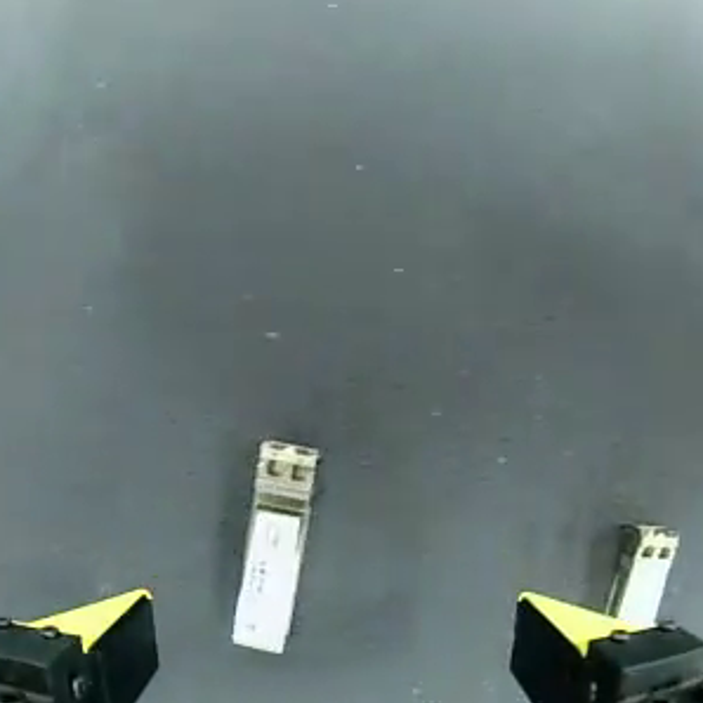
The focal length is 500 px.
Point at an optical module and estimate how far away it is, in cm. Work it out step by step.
Pixel: (274, 546)
Edge pixels: (245, 542), (304, 551)
Apparent size = √((304 − 245)² + (551 − 542)²) = 60 px
Real size ≈ 1.5 cm
Distance from the camera = focal length × real size ÷ apparent size = 500 × 1.5 ÷ 60 = 12.5 cm
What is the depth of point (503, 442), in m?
0.122
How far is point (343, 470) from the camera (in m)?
0.124
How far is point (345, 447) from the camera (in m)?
0.125
